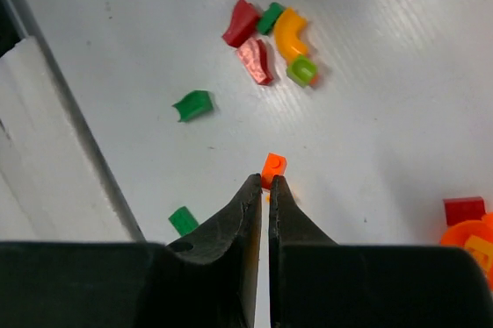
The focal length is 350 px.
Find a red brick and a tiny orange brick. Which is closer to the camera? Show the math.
Red brick: at (463, 210), depth ~ 22.3 cm
Tiny orange brick: at (274, 166), depth ~ 15.0 cm
Depths: 15.0 < 22.3
Answer: tiny orange brick
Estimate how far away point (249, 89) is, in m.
0.276
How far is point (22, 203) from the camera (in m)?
0.389
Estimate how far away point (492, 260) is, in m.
0.211
